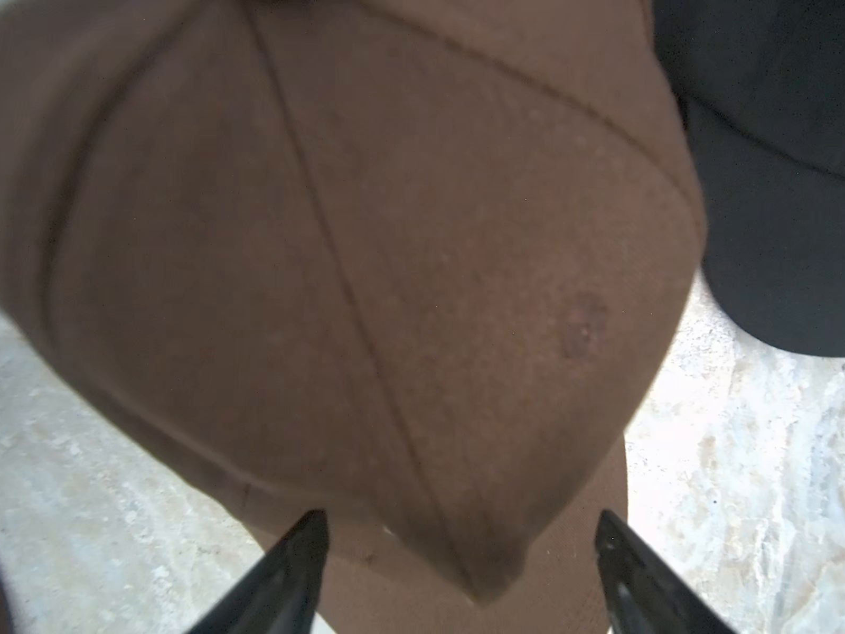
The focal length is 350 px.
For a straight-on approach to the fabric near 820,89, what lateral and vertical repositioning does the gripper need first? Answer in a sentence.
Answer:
In the wrist camera view, aligning the jaws with the fabric near 820,89 takes a move of 15.1 cm right and 10.3 cm up.
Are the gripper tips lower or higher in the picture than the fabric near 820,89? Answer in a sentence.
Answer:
The gripper tips are lower in the picture.
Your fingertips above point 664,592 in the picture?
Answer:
Yes.
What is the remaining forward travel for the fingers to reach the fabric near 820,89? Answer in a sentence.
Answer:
The remaining forward travel before the fingers are even with the fabric near 820,89 is 11.3 cm.
